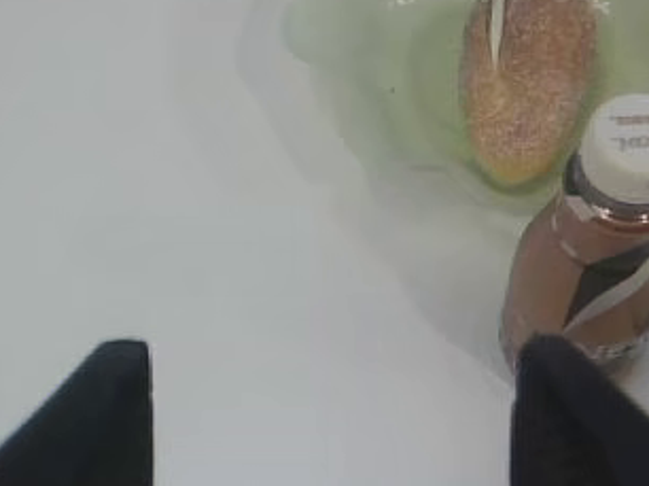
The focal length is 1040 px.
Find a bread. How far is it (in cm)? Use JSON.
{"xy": [529, 71], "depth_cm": 46.2}
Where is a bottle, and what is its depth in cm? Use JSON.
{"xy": [590, 283], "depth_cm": 35.6}
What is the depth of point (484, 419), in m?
0.433
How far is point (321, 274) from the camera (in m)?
0.475
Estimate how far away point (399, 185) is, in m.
0.500
